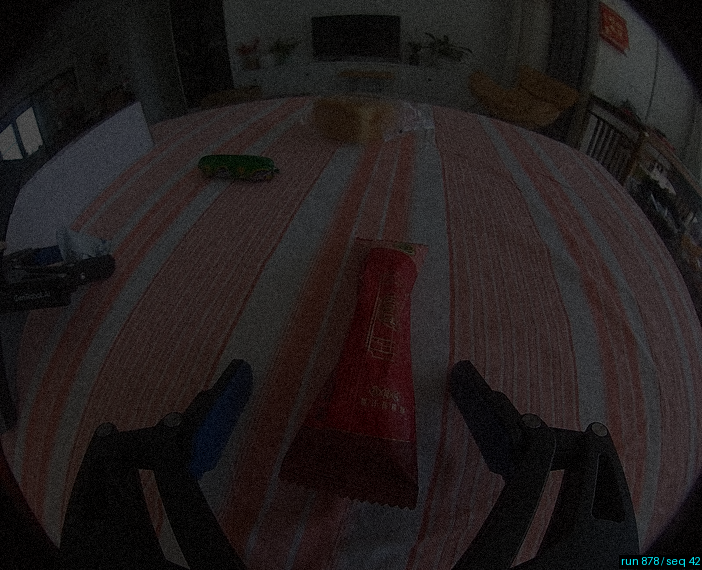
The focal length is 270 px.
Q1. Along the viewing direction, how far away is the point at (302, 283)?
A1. 0.148 m.

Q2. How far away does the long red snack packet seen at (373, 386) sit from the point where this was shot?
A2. Close to 0.085 m.

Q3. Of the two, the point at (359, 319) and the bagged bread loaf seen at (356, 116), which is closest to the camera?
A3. Pretty sure it's the point at (359, 319).

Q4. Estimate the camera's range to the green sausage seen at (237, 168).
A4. Depth: 0.212 m.

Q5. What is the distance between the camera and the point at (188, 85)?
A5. That's 2.165 m.

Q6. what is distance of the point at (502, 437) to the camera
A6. Maybe 0.063 m.

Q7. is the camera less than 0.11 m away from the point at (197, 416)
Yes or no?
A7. Yes.

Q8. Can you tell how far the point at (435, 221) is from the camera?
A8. Somewhere near 0.180 m.

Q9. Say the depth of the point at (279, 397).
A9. Roughly 0.110 m from the viewpoint.

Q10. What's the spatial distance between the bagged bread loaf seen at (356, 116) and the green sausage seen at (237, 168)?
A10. It comes to 0.129 m.

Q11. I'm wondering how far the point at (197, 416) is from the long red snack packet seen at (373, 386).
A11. The distance is about 0.059 m.

